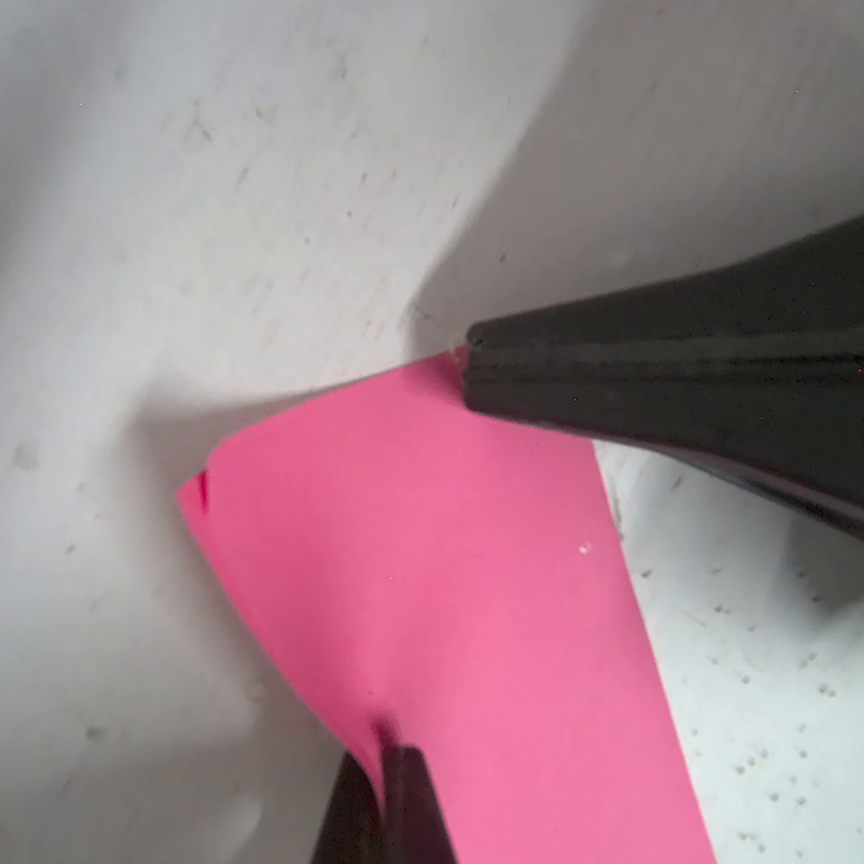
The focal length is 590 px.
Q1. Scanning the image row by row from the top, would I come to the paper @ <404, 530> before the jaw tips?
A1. yes

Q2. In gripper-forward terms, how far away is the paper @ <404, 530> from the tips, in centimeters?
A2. 1.7cm

